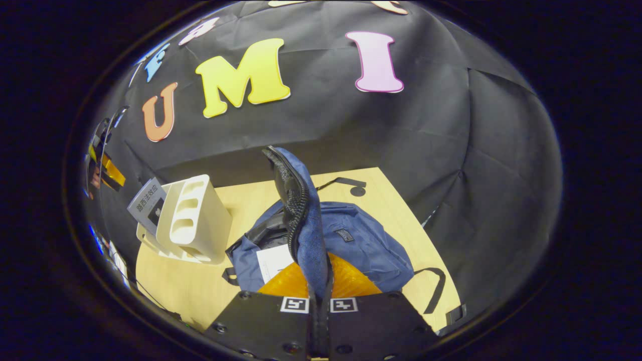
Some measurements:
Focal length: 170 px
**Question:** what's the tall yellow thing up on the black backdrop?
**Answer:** It's a yellow cutout of the letter M.

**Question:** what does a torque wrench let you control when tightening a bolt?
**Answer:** How much torque is applied

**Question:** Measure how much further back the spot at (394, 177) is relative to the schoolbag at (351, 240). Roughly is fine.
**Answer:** 347 mm

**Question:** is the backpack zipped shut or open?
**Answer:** It's open, with its flap pulled up by the gripper.

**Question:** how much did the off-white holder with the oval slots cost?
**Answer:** I can't tell its price from a photo.

